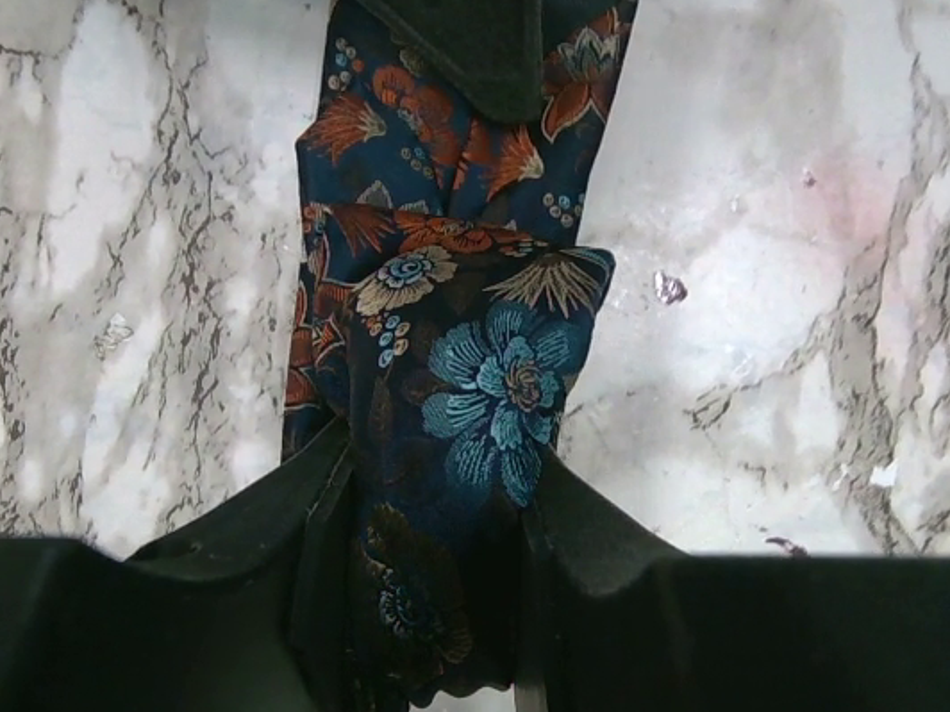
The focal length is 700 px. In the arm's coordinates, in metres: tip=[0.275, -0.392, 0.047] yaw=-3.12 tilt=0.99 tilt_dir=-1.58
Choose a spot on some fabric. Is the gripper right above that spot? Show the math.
Fabric: pixel (450, 297)
Where the gripper would land: (442, 428)
Error right in the picture ≈ 0.000 m
Error up in the picture ≈ 0.021 m
Picture right, in the arm's axes = (cos(yaw), sin(yaw)) = (cos(-3.12), sin(-3.12)) = (-1.000, -0.022)
Picture up, in the arm's axes = (-sin(yaw), cos(yaw)) = (0.022, -1.000)
Move = error right · picture right + error up · picture up = 0.000 · (-1.000, -0.022) + 0.021 · (0.022, -1.000) = (0.000, -0.021) m
Target = tip + move = (0.275, -0.392) + (0.000, -0.021) = (0.275, -0.413) m
Distance to move = √(0.000² + (-0.021)²) = 0.021 m
Lined up (within 0.02 m)? 0.021 ≥ 0.02, so no
